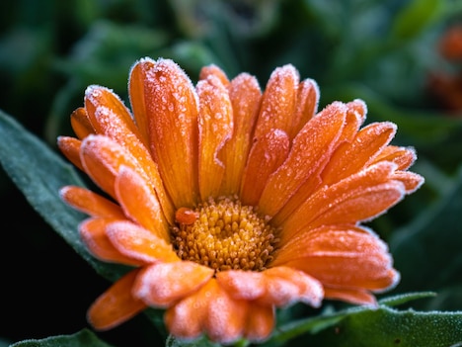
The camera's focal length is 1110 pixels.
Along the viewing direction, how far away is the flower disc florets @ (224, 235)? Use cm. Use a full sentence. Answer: In camera coordinates, the flower disc florets @ (224, 235) have a depth of 17.8 centimetres.
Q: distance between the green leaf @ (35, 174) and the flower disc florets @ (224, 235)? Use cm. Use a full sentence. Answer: Taking depth into account, the green leaf @ (35, 174) and the flower disc florets @ (224, 235) are 3.3 centimetres apart.
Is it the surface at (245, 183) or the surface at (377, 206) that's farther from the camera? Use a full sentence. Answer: Depth comparison of the surface at (245, 183) and the surface at (377, 206): the farther is the surface at (245, 183).
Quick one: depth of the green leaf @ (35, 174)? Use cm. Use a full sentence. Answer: The camera is separated from the green leaf @ (35, 174) by 18.3 centimetres.
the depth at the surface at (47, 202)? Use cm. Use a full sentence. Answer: The camera is separated from the surface at (47, 202) by 18.1 centimetres.
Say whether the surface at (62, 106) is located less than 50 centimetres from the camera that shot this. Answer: yes
